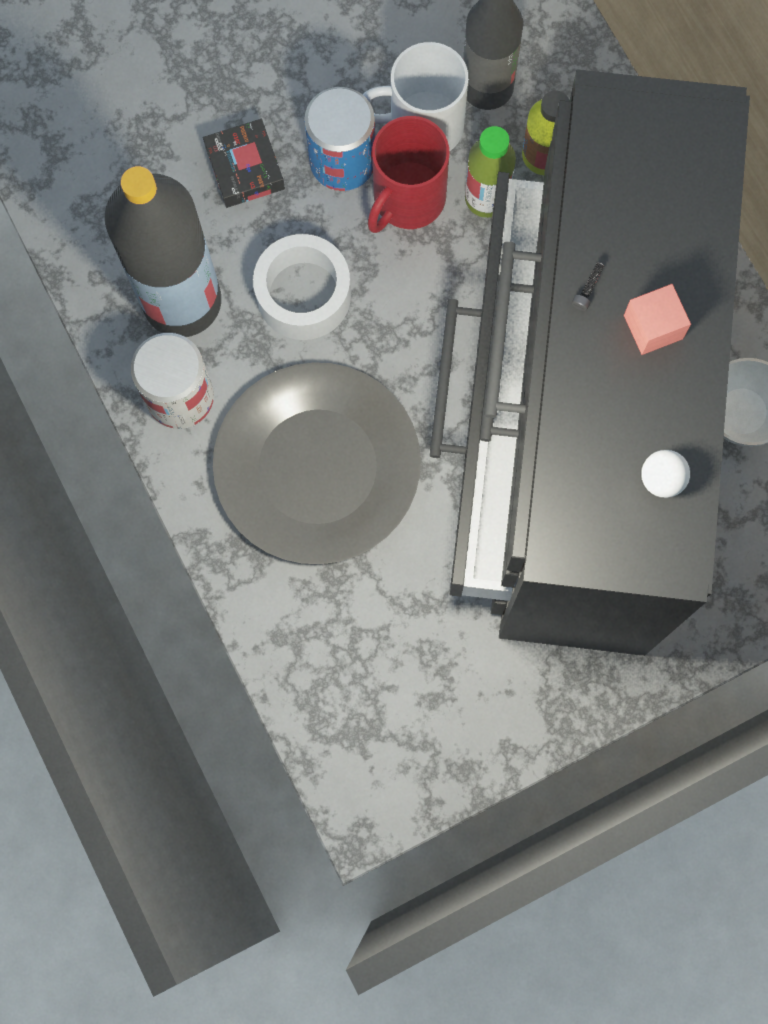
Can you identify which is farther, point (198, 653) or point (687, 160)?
point (198, 653)

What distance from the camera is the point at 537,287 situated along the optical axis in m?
1.471

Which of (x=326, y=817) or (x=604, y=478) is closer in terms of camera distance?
(x=604, y=478)

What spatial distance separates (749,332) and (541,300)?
16.73 inches

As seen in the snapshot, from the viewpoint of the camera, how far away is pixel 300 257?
1767mm

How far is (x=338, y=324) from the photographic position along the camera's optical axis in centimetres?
176.5

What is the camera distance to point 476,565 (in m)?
1.605

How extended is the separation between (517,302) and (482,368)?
118 millimetres

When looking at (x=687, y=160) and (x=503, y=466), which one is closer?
(x=687, y=160)

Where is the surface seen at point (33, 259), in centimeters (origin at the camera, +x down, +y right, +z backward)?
(-28.0, -38.8, -178.6)

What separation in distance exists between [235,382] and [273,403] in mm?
52

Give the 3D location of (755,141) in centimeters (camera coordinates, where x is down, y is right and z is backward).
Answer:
(-47.6, 47.7, -207.0)

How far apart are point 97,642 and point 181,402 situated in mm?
367

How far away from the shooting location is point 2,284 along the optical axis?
255.7 cm

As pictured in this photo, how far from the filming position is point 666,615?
1434 mm

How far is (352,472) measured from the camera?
1.726 m

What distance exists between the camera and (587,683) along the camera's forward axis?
1.679m
